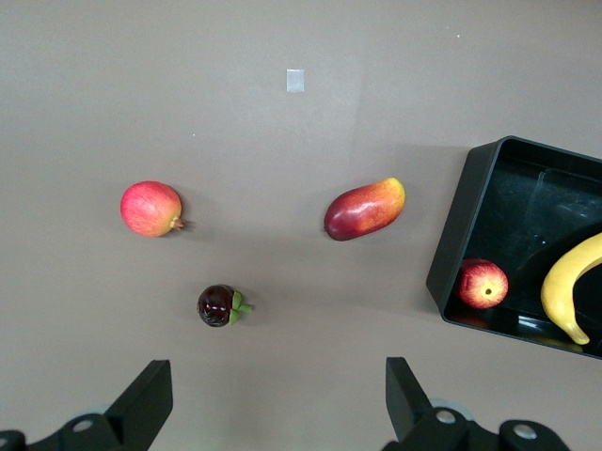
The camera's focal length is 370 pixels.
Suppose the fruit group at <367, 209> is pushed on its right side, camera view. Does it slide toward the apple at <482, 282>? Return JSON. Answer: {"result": "no"}
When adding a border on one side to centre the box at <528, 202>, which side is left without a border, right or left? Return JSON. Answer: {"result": "left"}
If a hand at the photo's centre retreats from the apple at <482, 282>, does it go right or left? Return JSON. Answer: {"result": "left"}
